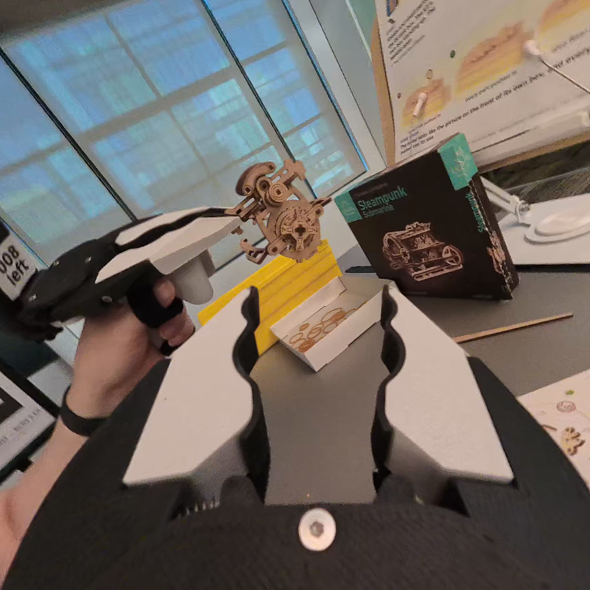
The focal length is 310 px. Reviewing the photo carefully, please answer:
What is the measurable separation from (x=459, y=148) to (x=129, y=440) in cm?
30.9

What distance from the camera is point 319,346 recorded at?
407 millimetres

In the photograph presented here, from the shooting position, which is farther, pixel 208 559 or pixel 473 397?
pixel 473 397

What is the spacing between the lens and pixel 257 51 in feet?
10.005

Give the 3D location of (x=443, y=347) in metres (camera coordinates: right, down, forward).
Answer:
(0.046, 0.016, 0.090)

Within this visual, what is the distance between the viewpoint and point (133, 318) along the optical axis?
251 millimetres

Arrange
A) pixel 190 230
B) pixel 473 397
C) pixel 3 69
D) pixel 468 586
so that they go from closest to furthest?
pixel 468 586
pixel 473 397
pixel 190 230
pixel 3 69

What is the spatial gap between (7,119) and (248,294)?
331.4 centimetres

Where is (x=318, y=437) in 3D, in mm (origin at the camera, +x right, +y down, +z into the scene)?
(25, 144, 302)

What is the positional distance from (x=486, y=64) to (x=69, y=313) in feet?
1.334

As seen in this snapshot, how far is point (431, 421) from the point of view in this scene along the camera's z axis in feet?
0.222

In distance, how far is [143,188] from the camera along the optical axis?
278.6 cm

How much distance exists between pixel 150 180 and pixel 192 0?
5.058ft

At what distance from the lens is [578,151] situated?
2540mm

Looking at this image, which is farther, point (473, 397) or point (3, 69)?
point (3, 69)

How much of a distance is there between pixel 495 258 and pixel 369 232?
0.554 feet

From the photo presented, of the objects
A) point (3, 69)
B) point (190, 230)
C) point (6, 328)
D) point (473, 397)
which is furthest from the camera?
point (3, 69)

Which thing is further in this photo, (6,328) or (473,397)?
(6,328)

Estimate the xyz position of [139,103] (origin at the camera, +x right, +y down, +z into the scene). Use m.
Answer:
(-1.230, -1.530, 2.756)

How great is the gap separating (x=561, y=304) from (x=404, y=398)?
286 millimetres

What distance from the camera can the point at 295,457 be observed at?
297 mm

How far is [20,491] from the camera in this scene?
329 mm

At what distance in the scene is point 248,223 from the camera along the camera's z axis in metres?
3.104
